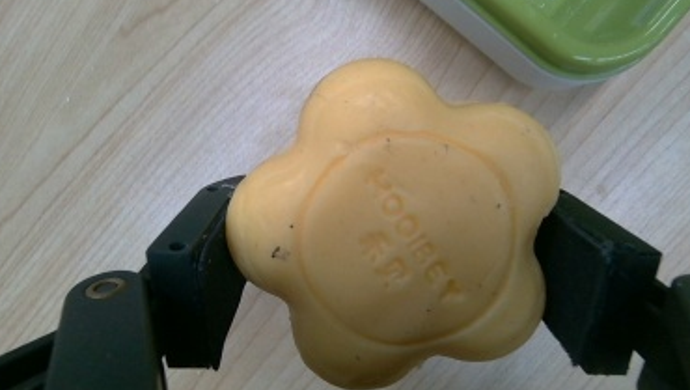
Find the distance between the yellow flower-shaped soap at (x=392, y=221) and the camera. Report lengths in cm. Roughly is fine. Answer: 7 centimetres
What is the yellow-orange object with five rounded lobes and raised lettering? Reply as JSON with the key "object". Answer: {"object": "bar of soap"}
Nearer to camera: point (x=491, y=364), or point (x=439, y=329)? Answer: Point (x=439, y=329)
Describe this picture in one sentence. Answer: A robot gripper with black fingers holds a yellow-orange flower-shaped bar of soap above a light wood-grain surface, with part of a green and white plastic item at the top right.
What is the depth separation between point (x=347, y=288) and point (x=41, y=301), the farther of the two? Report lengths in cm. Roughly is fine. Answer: 9 centimetres
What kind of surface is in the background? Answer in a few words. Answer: Light wood-grain surface
